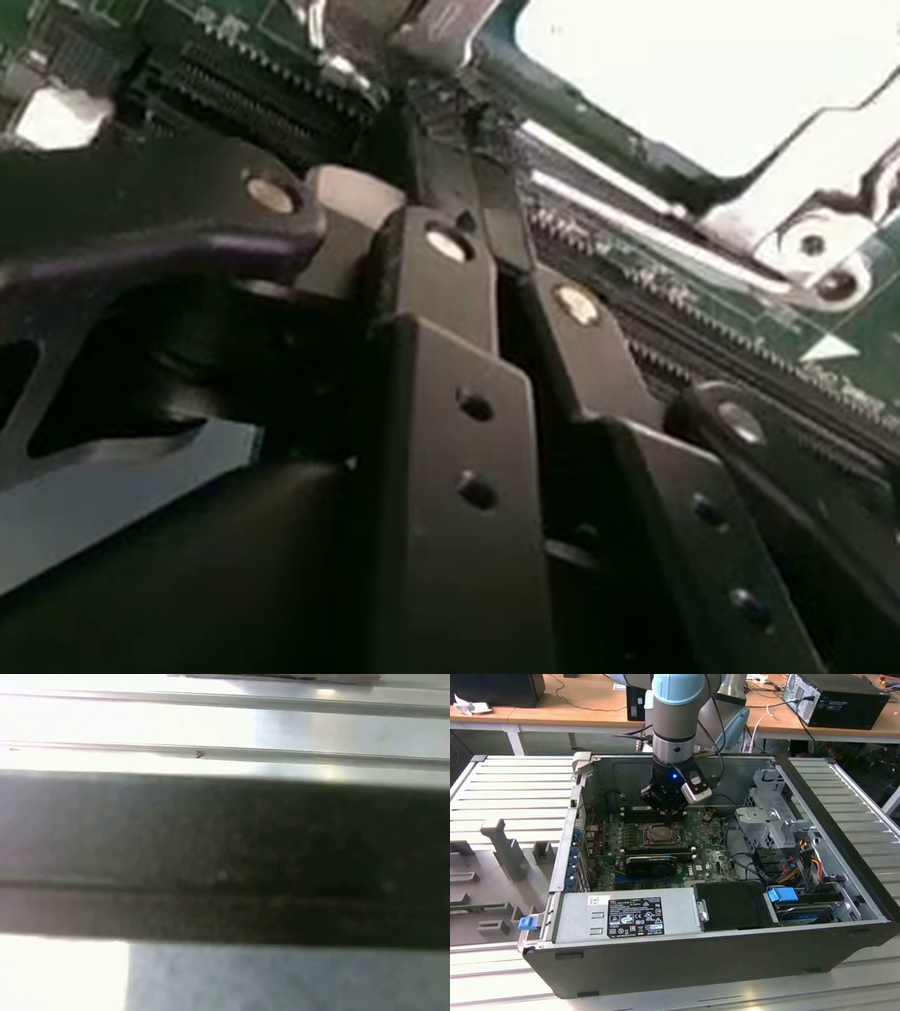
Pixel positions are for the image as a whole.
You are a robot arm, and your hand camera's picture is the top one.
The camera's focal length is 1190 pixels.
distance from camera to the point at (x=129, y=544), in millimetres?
Approx. 75 millimetres
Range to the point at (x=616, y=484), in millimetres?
Approx. 99 millimetres
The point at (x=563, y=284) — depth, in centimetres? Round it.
Approx. 13 centimetres
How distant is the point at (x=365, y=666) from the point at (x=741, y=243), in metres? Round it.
Approx. 0.11 metres
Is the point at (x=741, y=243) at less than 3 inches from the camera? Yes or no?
No
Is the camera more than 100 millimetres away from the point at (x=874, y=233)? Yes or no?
Yes
